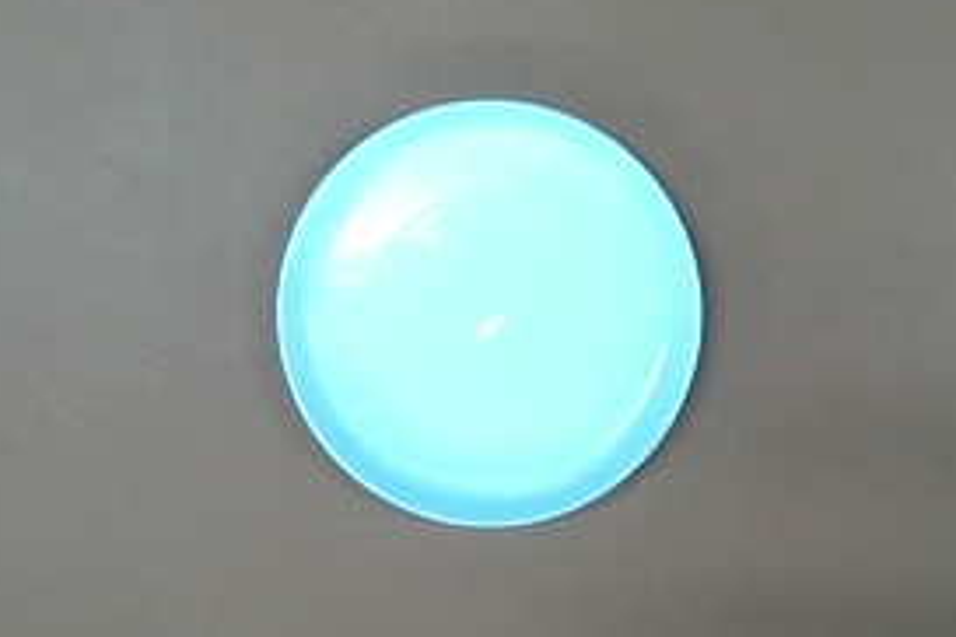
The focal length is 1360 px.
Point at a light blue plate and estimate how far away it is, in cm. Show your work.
Location: (488, 302)
Edge pixels: (340, 163), (640, 463)
Size in pixels = sqrt((640 - 340)^2 + (463 - 163)^2) = 424 px
Actual size: about 18.6 cm
Distance = focal length * actual size / size in pixels = 1360 * 18.6 / 424 = 59.7 cm
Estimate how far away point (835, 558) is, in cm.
62.2
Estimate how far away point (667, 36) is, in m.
0.60
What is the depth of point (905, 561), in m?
0.62
